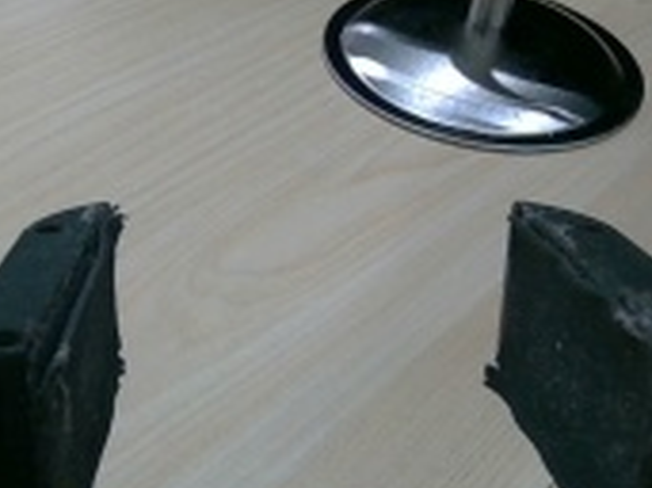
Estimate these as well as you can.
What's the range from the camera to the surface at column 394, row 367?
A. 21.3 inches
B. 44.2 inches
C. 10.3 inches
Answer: C
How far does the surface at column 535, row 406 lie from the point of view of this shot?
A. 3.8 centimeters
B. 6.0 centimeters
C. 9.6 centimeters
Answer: C
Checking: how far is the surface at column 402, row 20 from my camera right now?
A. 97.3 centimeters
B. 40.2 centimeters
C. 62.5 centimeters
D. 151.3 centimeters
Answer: B
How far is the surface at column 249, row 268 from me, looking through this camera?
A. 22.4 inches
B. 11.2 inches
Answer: B
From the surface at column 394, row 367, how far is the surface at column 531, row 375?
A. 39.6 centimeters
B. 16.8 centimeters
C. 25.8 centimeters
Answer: B
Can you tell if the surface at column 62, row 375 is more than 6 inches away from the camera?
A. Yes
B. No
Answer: B
